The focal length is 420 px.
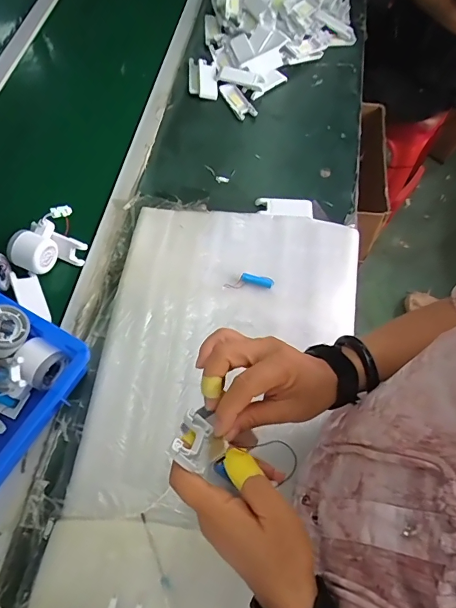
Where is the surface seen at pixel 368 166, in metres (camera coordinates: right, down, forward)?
(0.349, -0.341, 1.035)

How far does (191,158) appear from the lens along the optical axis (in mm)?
794

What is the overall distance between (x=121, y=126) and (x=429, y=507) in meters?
0.900

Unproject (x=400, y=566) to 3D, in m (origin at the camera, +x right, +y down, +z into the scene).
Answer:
(0.107, 0.163, 0.259)

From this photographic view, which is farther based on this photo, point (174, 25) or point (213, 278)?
point (174, 25)

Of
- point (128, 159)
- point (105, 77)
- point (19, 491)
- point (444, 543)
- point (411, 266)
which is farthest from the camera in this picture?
point (411, 266)

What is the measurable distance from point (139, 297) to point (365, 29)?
2.634 ft

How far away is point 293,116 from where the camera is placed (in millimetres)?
862

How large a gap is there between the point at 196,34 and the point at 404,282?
1139 millimetres

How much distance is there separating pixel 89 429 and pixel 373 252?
1297 mm

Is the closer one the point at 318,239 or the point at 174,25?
the point at 318,239

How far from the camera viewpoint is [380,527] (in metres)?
0.277

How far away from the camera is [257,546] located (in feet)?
0.916

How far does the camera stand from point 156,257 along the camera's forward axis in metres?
0.691

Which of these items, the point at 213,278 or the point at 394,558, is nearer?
the point at 394,558

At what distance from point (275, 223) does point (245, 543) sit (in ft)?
1.803

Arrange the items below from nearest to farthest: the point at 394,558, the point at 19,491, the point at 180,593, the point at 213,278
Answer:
the point at 394,558
the point at 180,593
the point at 19,491
the point at 213,278

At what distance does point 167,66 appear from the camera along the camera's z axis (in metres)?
0.889

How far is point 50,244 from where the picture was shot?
65.2cm

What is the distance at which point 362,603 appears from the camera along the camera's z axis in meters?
0.267

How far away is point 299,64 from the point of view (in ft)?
3.016

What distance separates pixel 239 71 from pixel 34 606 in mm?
959

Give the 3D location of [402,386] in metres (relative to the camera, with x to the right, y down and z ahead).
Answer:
(0.126, 0.060, 0.302)
